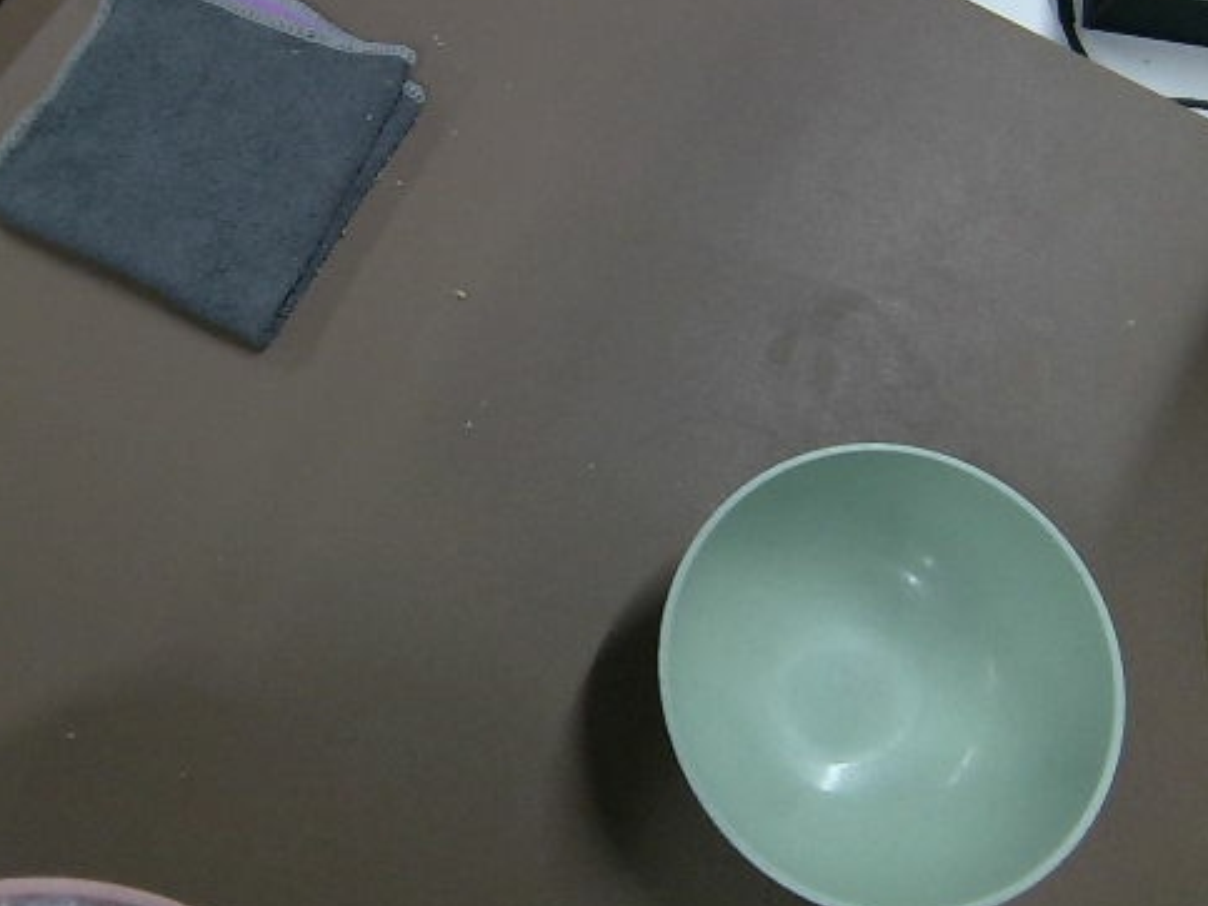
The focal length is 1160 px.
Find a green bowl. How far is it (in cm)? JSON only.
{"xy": [896, 694], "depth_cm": 37.6}
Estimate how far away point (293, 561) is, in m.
0.39
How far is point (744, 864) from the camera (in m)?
0.37
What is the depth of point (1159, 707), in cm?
38.7
